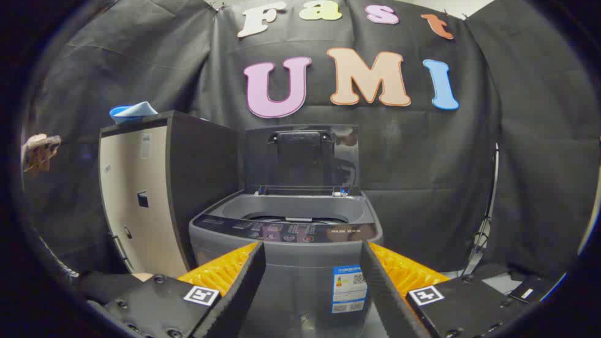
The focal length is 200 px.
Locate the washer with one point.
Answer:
[289, 281]

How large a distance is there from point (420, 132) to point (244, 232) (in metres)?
0.80

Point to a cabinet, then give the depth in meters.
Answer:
(157, 195), 0.379 meters

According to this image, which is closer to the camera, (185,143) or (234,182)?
(185,143)

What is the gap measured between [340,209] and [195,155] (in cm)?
43.7

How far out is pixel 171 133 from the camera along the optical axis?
0.37 metres

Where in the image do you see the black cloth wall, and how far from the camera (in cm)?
(430,183), 75.4 cm

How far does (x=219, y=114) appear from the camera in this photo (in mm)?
878

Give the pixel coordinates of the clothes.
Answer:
(133, 111)

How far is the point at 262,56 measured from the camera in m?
0.83

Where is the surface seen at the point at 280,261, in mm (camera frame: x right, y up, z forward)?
(-37, -177, 304)

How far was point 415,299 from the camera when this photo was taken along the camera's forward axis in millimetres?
60

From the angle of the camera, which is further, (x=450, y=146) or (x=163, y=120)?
(x=450, y=146)

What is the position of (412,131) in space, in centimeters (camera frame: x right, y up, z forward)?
(47.2, 18.5, 74.8)

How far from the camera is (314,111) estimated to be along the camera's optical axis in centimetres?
80.0

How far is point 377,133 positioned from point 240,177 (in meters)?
0.59

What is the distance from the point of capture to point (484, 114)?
0.67m

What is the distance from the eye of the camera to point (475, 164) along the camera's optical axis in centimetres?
70.6

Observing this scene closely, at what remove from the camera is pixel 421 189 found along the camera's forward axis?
0.76 meters

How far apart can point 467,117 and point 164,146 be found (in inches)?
46.30

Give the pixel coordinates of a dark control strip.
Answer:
(282,231)

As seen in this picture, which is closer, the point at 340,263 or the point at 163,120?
the point at 340,263
